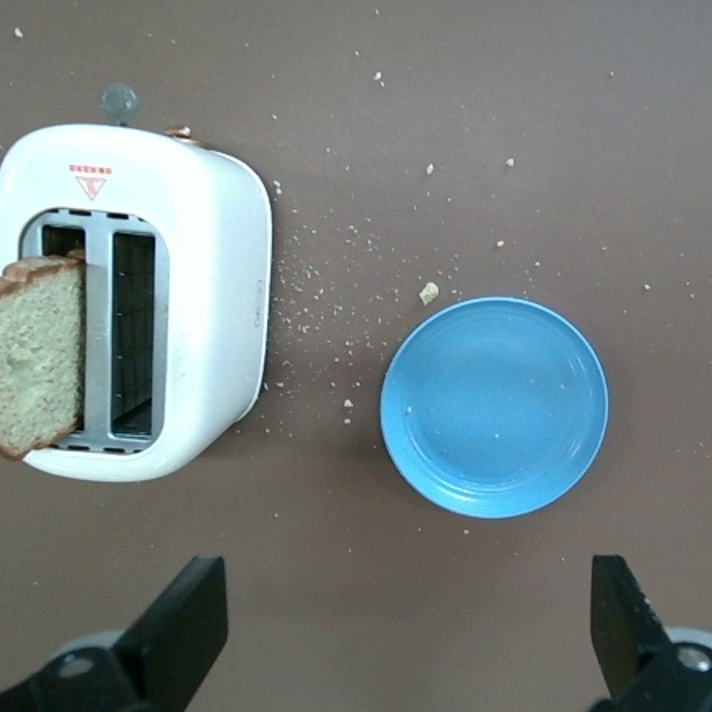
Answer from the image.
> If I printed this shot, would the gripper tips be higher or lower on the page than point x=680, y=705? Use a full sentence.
The gripper tips are higher in the shot.
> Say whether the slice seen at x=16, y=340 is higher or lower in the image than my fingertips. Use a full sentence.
In the image, the slice seen at x=16, y=340 appears higher than the fingertips.
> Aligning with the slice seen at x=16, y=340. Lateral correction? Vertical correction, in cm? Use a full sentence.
The in-plane displacement between the gripper axis and the slice seen at x=16, y=340 amounts to 22.1 centimetres to the left and 4.5 centimetres up.
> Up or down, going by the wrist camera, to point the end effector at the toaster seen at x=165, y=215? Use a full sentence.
Per the wrist feed, pointing the jaws at the toaster seen at x=165, y=215 needs a move up.
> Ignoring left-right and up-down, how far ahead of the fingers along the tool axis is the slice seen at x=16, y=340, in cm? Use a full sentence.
Ignoring sideways offset, the slice seen at x=16, y=340 is ahead of the fingertips along the gripper's pointing direction by 16.7 centimetres.
